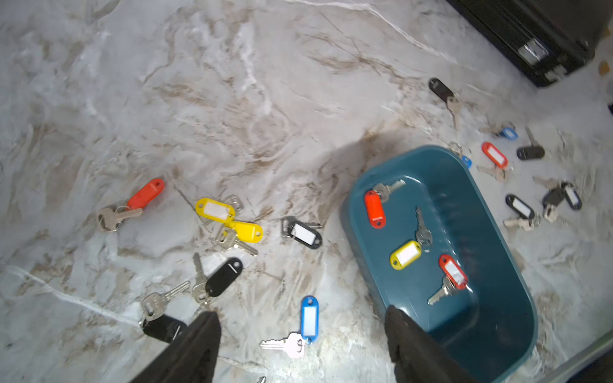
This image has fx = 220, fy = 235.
If something is placed just left of the white tag at (301, 233) in the picture, is it on the side of the white tag at (301, 233) that faces the red tag at (147, 193)? Yes
If the blue tag at (309, 317) and the red tag at (147, 193) were both pushed rightward across the camera's view, which of the red tag at (147, 193) or the blue tag at (309, 317) would be in the lead? The blue tag
With the camera's rightward direction counted as positive, is the sideways correction the gripper needs to line up with the silver key at (228, 241) negative or positive? Negative
